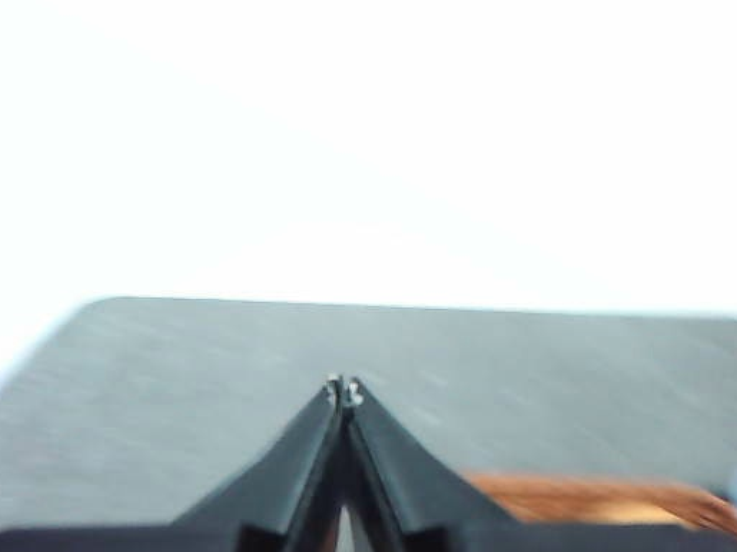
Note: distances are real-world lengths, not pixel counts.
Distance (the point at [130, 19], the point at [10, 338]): 41.1 cm.
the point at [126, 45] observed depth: 71.1 cm.
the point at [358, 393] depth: 12.3 cm.
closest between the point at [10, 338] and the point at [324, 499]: The point at [324, 499].
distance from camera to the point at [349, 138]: 76.8 cm.
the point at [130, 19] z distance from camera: 70.1 cm.
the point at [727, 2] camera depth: 74.2 cm.
